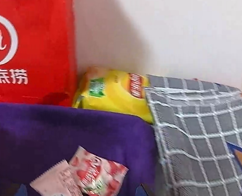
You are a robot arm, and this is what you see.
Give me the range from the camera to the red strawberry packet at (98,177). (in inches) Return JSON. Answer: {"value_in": 8.5}
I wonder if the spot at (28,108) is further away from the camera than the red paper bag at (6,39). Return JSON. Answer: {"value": true}
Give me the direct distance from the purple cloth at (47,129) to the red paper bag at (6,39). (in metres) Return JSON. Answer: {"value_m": 0.158}
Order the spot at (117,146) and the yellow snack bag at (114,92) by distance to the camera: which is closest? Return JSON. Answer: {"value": "spot at (117,146)"}
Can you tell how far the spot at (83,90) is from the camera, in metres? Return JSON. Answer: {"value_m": 0.314}
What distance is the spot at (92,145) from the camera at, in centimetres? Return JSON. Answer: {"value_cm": 26.8}
